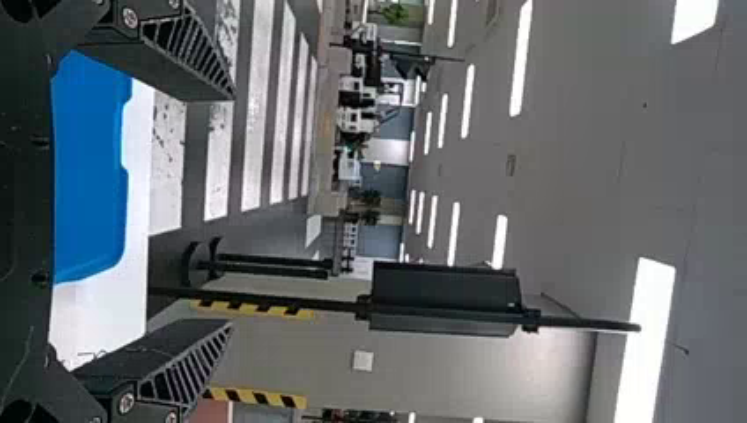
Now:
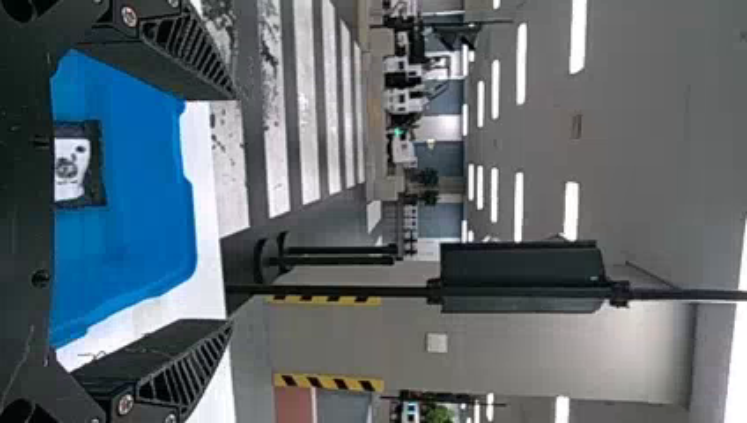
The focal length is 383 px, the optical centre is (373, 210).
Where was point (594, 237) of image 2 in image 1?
[514, 265]
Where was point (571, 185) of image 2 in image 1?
[501, 219]
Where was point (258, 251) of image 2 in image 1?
[188, 253]
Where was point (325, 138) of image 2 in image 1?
[271, 146]
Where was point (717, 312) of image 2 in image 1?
[613, 342]
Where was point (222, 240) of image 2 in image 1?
[151, 238]
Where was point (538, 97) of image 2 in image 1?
[480, 133]
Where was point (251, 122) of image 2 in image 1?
[195, 120]
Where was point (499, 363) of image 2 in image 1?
[420, 383]
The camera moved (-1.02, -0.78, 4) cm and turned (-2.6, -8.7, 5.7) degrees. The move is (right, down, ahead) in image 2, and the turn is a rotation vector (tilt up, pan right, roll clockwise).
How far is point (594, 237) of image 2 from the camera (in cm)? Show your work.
Same point in image 1: (514, 265)
Lens distortion: small
Corrected for the turn = (514, 265) rotated by (2.6, 8.7, -5.7) degrees = (588, 232)
Disparity in x = 588 - 594 = -6 px, too small to triangulate
Estimated depth ~ 363.6 cm
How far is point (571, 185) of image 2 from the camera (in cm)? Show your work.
Same point in image 1: (501, 219)
Lens distortion: small
Corrected for the turn = (501, 219) rotated by (2.6, 8.7, -5.7) degrees = (569, 185)
Disparity in x = 569 - 571 = -2 px, too small to triangulate
Estimated depth ~ 423.8 cm
